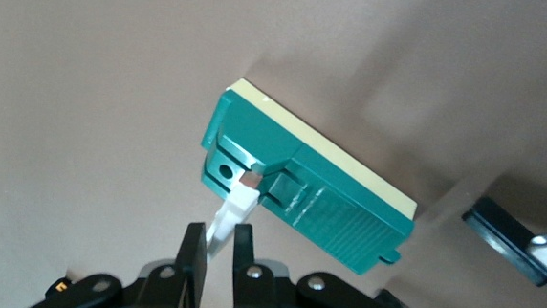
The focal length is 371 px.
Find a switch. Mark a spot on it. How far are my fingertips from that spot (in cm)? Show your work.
Where the fingertips would meet: at (219, 251), depth ≈ 16.4 cm
Switch: at (290, 187), depth ≈ 19.2 cm
Forward = object depth - fingertip depth = 19.2 - 16.4 = 2.8 cm
Right of the fingertips ≈ 3.5 cm
Down from the fingertips ≈ -2.3 cm
Straight-line distance = √(forward² + right² + down²) = √(2.8² + 3.5² + (-2.3)²) = 5.0 cm
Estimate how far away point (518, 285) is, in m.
0.186
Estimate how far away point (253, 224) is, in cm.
26.3
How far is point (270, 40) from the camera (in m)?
0.201
